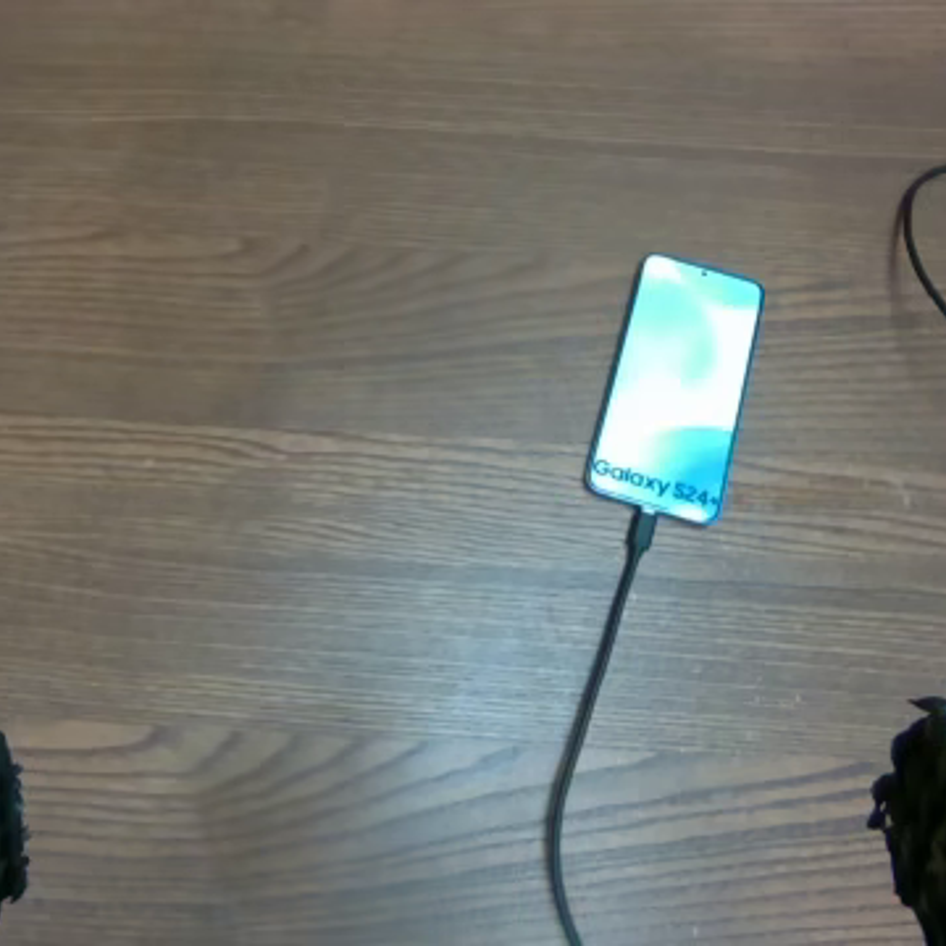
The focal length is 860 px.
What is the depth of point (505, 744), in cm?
43.2
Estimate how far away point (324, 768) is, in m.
0.424
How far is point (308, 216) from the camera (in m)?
0.523
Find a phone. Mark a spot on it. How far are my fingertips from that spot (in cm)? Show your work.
Where the fingertips would meet: at (421, 776), depth: about 9.5 cm
Phone: at (658, 463), depth: about 47.4 cm
Forward = object depth - fingertip depth = 47.4 - 9.5 = 37.9 cm
Right of the fingertips: about 12.7 cm
Down from the fingertips: about -4.0 cm
Distance = sqrt(forward^2 + right^2 + down^2) = sqrt(37.9^2 + 12.7^2 + (-4.0)^2) = 40.2 cm
